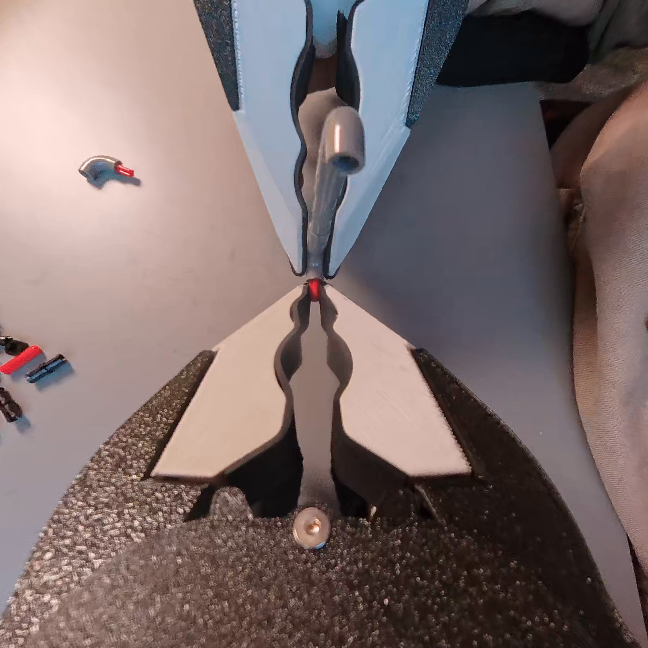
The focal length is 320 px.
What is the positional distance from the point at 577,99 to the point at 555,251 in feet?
0.475

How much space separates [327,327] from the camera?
0.130m

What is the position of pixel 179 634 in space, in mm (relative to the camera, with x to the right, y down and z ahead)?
(-19, 40, 42)

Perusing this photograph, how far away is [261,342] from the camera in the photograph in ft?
0.325

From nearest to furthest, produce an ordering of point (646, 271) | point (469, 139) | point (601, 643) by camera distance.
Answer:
1. point (601, 643)
2. point (646, 271)
3. point (469, 139)

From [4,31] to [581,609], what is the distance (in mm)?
347

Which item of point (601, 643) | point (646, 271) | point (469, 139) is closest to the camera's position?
point (601, 643)

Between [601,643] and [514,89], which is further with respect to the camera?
[514,89]

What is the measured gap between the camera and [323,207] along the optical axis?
0.108m

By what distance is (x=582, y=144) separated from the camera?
23.6cm

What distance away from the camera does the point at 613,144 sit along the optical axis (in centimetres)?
17.3

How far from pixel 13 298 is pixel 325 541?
188 mm

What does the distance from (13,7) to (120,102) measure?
94 millimetres

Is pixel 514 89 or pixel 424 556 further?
pixel 514 89

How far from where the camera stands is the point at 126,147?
0.185 metres

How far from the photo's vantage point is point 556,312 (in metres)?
0.199

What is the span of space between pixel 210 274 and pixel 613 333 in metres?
0.205

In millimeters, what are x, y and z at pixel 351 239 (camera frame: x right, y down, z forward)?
(11, -36, 138)

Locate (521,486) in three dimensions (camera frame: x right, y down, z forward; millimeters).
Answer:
(38, 31, 63)

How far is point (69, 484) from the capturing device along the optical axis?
5.45 inches

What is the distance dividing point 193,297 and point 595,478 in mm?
234

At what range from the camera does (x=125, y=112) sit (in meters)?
0.191

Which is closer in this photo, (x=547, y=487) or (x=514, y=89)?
(x=547, y=487)
